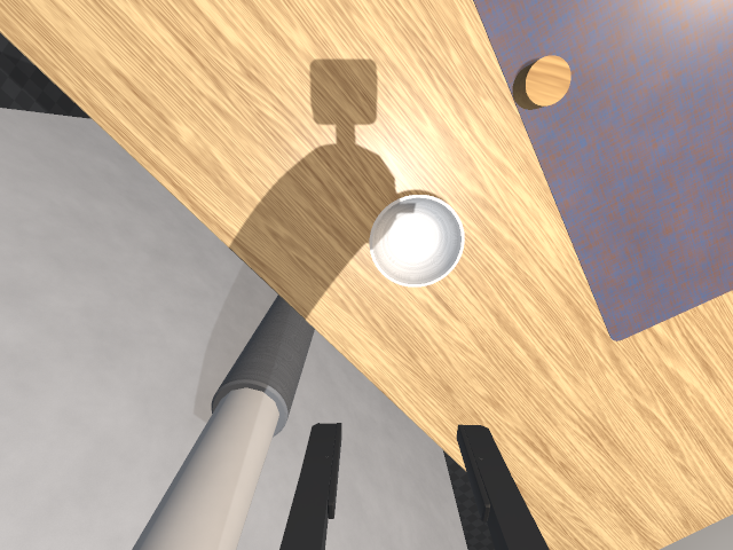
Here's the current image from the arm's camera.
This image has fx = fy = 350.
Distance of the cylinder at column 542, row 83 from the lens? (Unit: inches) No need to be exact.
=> The camera is 11 inches from the cylinder at column 542, row 83.
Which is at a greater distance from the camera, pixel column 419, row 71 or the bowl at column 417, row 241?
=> The bowl at column 417, row 241.
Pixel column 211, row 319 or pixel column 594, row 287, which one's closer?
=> The nearer one is pixel column 594, row 287.
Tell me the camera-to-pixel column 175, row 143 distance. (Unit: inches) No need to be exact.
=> It's roughly 13 inches from the lens.
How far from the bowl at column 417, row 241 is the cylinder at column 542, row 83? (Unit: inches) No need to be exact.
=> ~7 inches
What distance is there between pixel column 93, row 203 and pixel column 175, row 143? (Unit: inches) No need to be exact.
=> Approximately 13 inches.
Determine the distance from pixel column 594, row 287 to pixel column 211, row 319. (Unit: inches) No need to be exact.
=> It comes to 21 inches.
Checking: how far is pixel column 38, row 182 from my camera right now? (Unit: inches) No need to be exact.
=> Roughly 19 inches.
